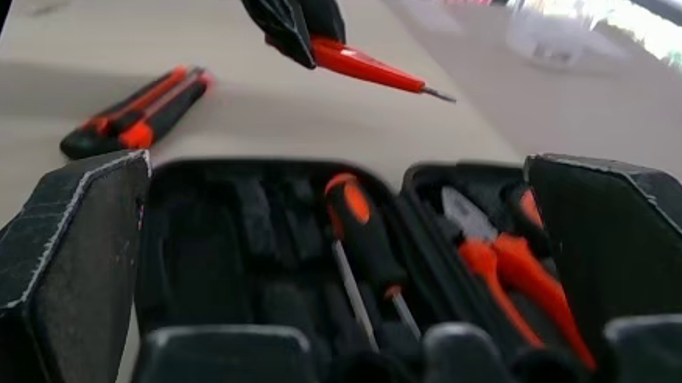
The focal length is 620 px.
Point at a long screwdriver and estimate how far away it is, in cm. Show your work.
Position in the image: (360, 229)
Edge pixels: (354, 267), (391, 250)
Apparent span = sqrt((391 - 354)^2 + (267 - 250)^2) = 41 px
Actual span ≈ 2.0 cm
Depth = focal length * actual span / apparent span = 620 * 2.0 / 41 = 30.2 cm
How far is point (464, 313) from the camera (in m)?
0.280
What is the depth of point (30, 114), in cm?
37.7
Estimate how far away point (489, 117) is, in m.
0.522
